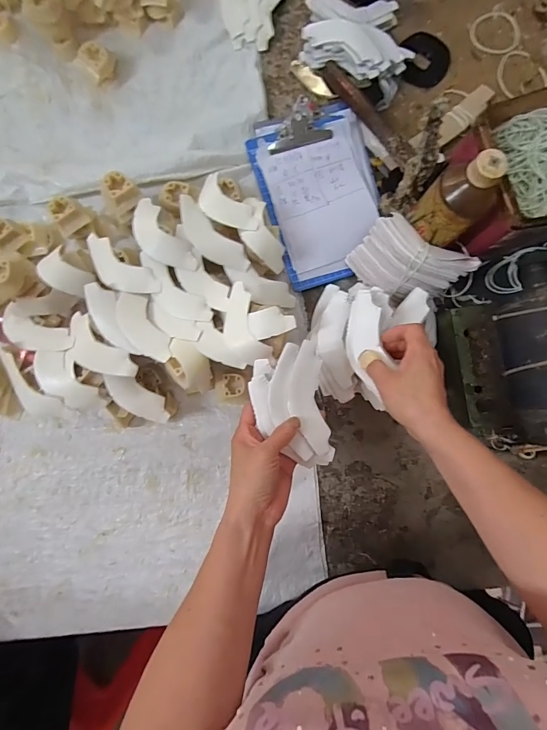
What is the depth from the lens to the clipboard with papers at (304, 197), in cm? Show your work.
Opposite edges: (281, 121), (328, 283)
True span across the line of sight ≈ 23.5 cm
Apparent span = sqrt((328 - 281)^2 + (283 - 121)^2) = 169 px
Focal length ≈ 380 px
Depth = focal length * true span / apparent span = 380 * 23.5 / 169 = 52.8 cm
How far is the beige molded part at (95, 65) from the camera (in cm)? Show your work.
Opposite edges: (80, 45), (114, 78)
True span across the line of sight ≈ 6.7 cm
Apparent span = sqrt((114 - 80)^2 + (78 - 45)^2) = 47 px
Depth = focal length * true span / apparent span = 380 * 6.7 / 47 = 54.2 cm
